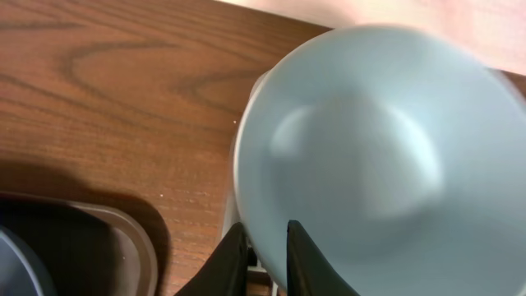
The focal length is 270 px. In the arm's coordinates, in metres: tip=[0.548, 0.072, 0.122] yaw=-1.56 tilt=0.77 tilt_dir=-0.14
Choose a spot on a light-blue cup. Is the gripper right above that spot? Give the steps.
Light-blue cup: at (380, 149)
Spot straight below the gripper: (236, 240)
Error right in the picture ≈ 0.063 m
Error up in the picture ≈ 0.045 m
Picture right, in the arm's axes = (cos(yaw), sin(yaw)) = (cos(-1.56), sin(-1.56)) = (0.011, -1.000)
Picture up, in the arm's axes = (-sin(yaw), cos(yaw)) = (1.000, 0.011)
Move = error right · picture right + error up · picture up = 0.063 · (0.011, -1.000) + 0.045 · (1.000, 0.011) = (0.046, -0.063) m
New position = tip + move = (0.548, 0.072) + (0.046, -0.063) = (0.594, 0.009) m
Distance to move = √(0.046² + (-0.063)²) = 0.078 m
Lined up (within 0.02 m)? 0.078 ≥ 0.02, so no
